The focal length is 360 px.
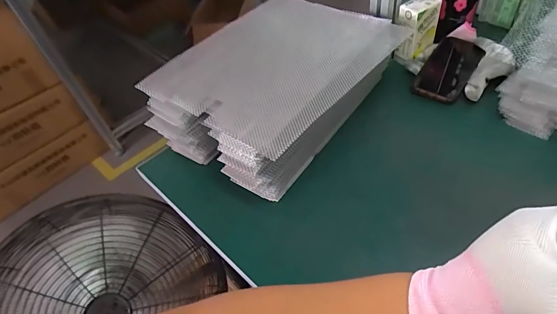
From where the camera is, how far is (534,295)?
0.172 metres

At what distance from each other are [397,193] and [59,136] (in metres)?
1.501

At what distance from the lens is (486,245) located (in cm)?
20.5

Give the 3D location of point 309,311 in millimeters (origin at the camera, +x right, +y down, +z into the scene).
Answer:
(23, 112, 258)

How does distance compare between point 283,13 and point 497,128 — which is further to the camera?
point 283,13

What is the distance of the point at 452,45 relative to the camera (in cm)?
73.4

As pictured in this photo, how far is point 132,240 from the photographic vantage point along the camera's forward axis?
80.6cm

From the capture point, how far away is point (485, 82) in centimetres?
60.1

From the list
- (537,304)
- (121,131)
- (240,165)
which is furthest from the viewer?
(121,131)

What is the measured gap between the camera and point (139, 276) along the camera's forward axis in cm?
83.0

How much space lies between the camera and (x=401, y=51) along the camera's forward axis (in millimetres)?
675

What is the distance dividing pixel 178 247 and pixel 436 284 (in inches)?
30.78

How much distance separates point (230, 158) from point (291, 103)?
11.0 centimetres

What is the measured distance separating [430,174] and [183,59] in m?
0.432

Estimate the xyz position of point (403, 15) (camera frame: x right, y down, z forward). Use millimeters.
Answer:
(220, -245, 633)

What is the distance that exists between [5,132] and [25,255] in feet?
2.875

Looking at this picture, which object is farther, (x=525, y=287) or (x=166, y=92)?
(x=166, y=92)

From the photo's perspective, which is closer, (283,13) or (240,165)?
(240,165)

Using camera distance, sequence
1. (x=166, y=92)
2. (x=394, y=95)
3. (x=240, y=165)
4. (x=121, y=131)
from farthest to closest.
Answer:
(x=121, y=131)
(x=394, y=95)
(x=166, y=92)
(x=240, y=165)

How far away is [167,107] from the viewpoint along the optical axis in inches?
21.54

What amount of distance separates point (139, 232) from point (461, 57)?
78.8 cm

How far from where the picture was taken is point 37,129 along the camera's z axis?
1.509m

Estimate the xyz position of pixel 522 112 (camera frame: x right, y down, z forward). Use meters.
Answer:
(0.376, -0.068, 0.530)
